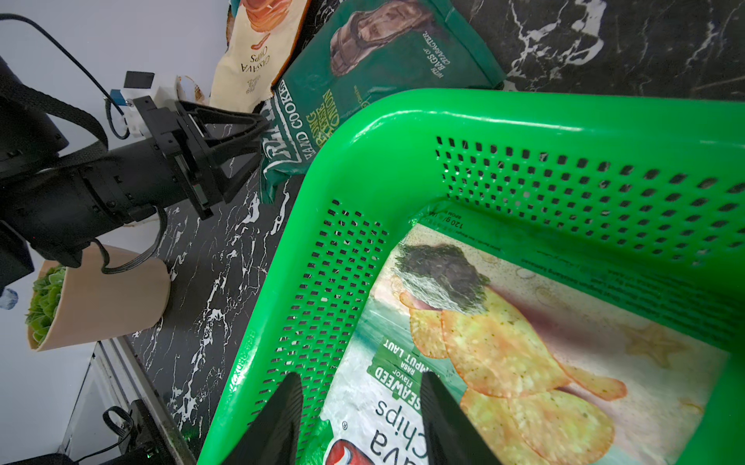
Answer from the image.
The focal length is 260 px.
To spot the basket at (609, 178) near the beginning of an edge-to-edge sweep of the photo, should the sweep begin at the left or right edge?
Right.
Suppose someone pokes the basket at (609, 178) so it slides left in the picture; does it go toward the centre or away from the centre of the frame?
Toward the centre.
